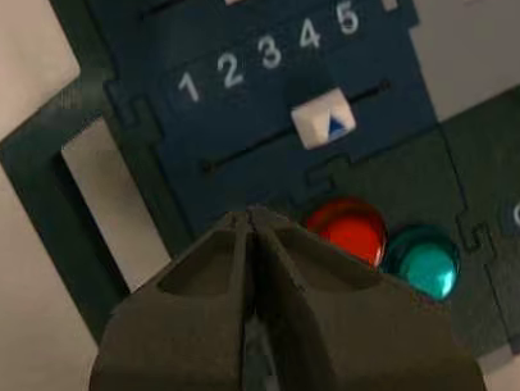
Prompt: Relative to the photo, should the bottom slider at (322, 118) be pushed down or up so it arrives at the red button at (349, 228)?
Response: Down.

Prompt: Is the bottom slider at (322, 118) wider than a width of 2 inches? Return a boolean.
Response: False

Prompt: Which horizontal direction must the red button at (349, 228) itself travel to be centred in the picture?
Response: Left.

